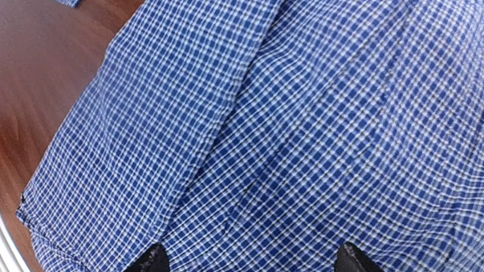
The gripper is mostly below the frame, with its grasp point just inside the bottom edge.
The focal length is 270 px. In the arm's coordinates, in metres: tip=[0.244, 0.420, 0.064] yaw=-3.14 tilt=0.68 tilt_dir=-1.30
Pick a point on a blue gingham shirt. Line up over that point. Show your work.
Blue gingham shirt: at (294, 101)
Going straight down, the gripper lands at: (271, 236)
Offset right in the image ≈ 0.015 m
Offset up in the image ≈ 0.073 m
Image right, in the arm's axes = (cos(yaw), sin(yaw)) = (cos(-3.14), sin(-3.14)) = (-1.000, -0.002)
Image up, in the arm's axes = (-sin(yaw), cos(yaw)) = (0.002, -1.000)
Move = offset right × image right + offset up × image up = 0.015 × (-1.000, -0.002) + 0.073 × (0.002, -1.000) = (-0.015, -0.073) m
Goal = tip + move = (0.244, 0.420) + (-0.015, -0.073) = (0.229, 0.347) m
Distance to move = √((-0.015)² + (-0.073)²) = 0.075 m
Already lined up (within 0.02 m)? 0.075 ≥ 0.02, so no
